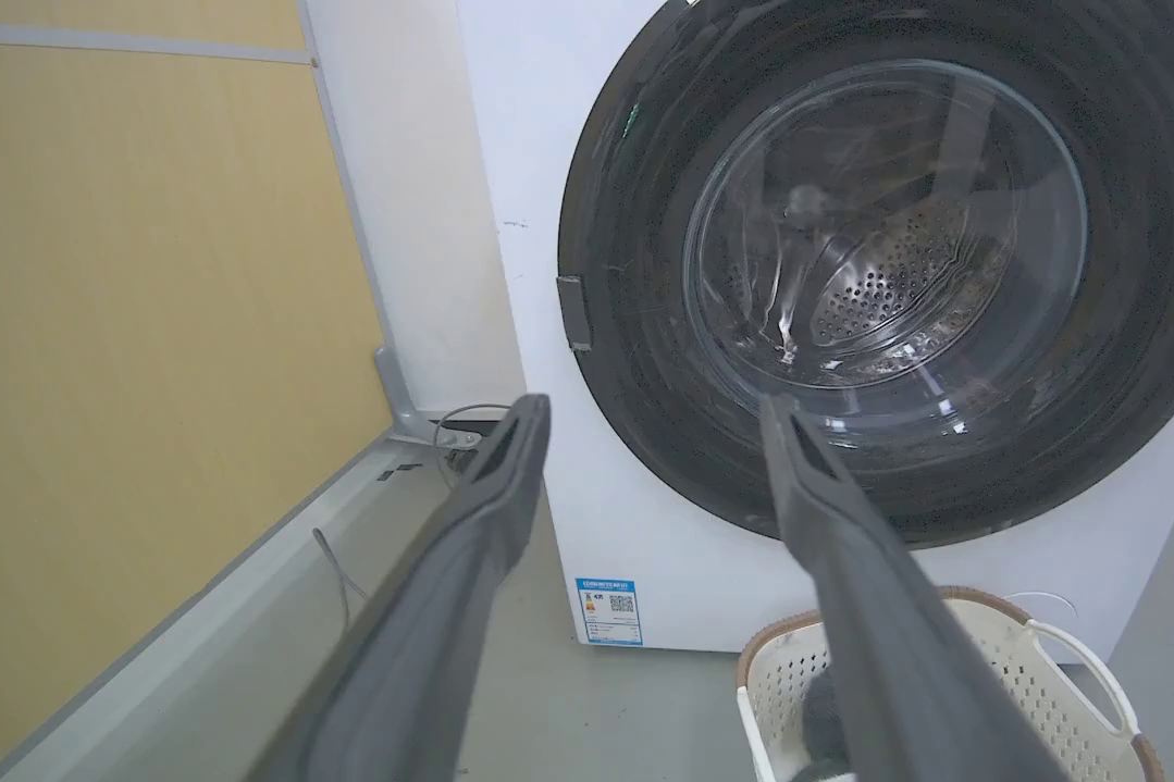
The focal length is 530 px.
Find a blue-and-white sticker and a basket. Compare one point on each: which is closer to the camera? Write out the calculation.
Blue-and-white sticker: pixel (605, 594), depth ≈ 61.0 cm
Basket: pixel (1102, 752), depth ≈ 40.9 cm
Depths: 40.9 < 61.0
Answer: basket
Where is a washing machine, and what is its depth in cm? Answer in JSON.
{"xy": [910, 210], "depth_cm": 43.3}
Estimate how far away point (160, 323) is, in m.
0.672
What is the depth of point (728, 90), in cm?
36.2
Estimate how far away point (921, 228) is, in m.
0.441
